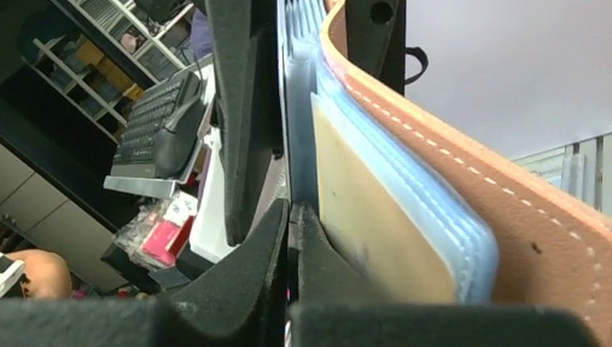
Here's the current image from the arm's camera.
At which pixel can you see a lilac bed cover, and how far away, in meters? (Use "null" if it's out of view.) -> null
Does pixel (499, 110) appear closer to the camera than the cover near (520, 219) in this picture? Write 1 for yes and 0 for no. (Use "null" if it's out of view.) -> 0
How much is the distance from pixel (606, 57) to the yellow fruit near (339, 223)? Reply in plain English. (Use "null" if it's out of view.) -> null
